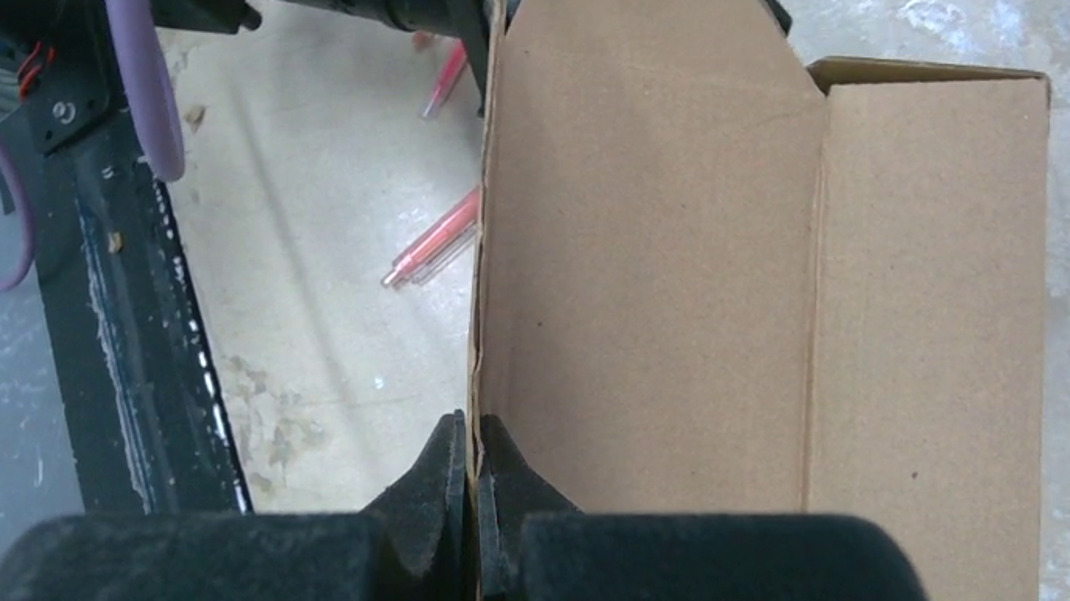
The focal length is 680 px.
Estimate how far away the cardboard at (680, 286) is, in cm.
17.1
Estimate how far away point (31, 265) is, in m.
0.436
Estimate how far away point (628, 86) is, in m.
0.176
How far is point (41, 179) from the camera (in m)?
0.441
